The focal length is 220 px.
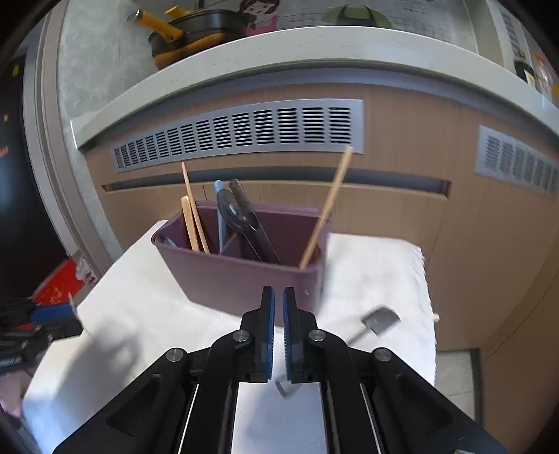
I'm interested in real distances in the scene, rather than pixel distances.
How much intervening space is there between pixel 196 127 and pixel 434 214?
0.43 metres

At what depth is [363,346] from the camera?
0.634ft

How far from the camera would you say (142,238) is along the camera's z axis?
0.43 m

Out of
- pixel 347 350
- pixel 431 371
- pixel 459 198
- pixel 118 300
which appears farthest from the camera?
pixel 118 300

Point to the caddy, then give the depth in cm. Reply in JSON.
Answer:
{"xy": [244, 272], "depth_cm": 18.4}

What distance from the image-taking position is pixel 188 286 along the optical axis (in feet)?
0.81

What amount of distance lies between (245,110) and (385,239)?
0.31m

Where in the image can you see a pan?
[196,31]

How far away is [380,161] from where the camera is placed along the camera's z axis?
10.90 inches

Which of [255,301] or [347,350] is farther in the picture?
[255,301]

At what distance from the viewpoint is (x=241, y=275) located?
0.19 m

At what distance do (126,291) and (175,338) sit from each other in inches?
5.99

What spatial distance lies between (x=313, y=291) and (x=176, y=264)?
0.15m

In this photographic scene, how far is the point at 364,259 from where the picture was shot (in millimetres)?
302

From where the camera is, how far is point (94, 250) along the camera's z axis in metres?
0.55

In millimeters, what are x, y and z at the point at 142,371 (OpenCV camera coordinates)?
(-163, 161, 182)

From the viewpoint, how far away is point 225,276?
0.653ft

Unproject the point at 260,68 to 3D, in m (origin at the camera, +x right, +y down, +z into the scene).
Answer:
(-0.024, -0.232, 0.228)

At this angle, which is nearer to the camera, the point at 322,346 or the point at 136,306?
the point at 322,346

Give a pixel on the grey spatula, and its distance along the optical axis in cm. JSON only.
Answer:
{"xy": [378, 321], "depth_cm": 21.3}
